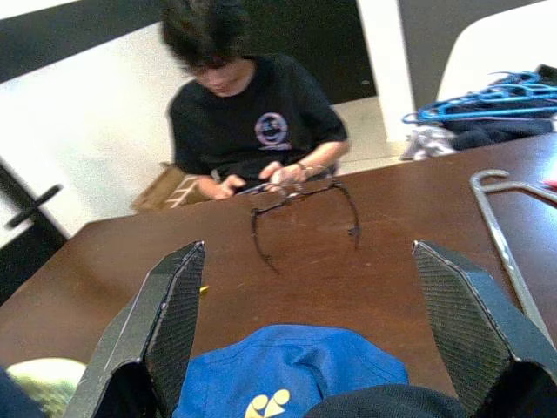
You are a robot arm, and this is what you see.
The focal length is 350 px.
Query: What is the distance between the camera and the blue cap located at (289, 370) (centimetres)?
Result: 27.5 cm
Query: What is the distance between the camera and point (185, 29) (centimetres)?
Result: 69.0 cm
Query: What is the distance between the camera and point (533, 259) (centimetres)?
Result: 28.5 cm
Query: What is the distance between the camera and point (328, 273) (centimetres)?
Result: 35.8 cm
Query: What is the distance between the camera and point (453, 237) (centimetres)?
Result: 33.5 cm
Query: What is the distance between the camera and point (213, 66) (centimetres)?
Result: 75.9 cm
